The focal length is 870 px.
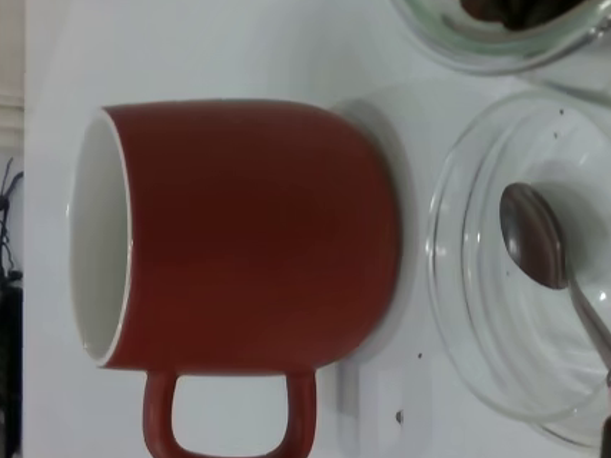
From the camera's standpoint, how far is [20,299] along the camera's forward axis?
4.307 feet

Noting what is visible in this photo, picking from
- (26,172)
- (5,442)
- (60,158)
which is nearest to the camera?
(60,158)

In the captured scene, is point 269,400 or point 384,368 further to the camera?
point 269,400

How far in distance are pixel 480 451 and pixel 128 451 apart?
359 millimetres

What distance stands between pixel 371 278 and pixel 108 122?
9.2 cm

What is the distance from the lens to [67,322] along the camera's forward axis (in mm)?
704

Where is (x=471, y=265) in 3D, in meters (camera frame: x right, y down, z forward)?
(0.048, 0.011, 0.249)

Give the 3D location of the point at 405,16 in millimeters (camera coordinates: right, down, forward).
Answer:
(16, -35, 142)

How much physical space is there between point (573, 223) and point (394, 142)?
0.286 ft

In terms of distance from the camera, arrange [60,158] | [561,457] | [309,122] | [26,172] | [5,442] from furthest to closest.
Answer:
[5,442], [26,172], [60,158], [309,122], [561,457]

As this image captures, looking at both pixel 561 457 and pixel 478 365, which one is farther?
pixel 478 365

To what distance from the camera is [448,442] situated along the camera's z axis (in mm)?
259

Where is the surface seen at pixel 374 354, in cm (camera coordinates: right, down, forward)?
(2.3, 4.3, 29.6)

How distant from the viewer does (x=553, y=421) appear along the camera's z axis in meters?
0.22

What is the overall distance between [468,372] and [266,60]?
17.9 centimetres

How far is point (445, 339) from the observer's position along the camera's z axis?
0.26 meters

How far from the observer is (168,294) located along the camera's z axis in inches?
9.53

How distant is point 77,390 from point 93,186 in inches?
16.44

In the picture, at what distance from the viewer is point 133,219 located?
237 millimetres

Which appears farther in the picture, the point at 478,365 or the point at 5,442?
the point at 5,442

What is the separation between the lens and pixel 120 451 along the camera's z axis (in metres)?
0.57

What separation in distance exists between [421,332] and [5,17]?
2.347 feet

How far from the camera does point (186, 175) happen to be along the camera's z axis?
24.7cm
